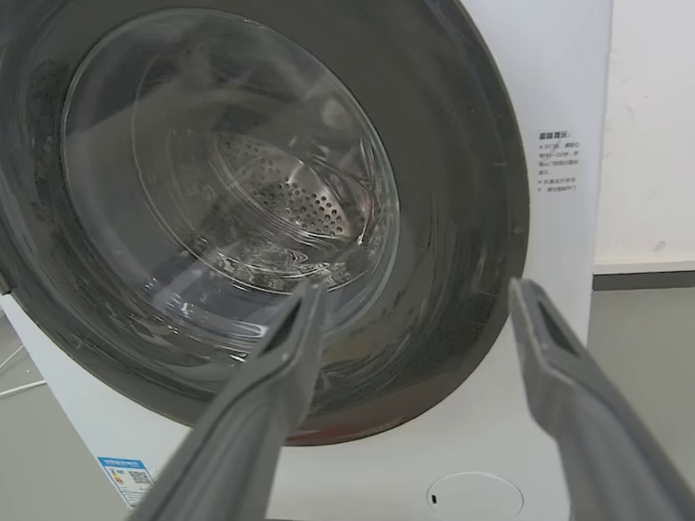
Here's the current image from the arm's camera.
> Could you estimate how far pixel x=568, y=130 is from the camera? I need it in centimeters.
29.6 centimeters
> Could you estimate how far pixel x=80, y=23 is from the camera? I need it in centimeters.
36.9 centimeters
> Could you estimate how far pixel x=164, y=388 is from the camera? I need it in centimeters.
51.2 centimeters
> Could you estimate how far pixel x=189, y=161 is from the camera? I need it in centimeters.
47.0 centimeters
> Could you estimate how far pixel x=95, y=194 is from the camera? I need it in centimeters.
46.3 centimeters
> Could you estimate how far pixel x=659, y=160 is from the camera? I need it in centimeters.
78.2 centimeters
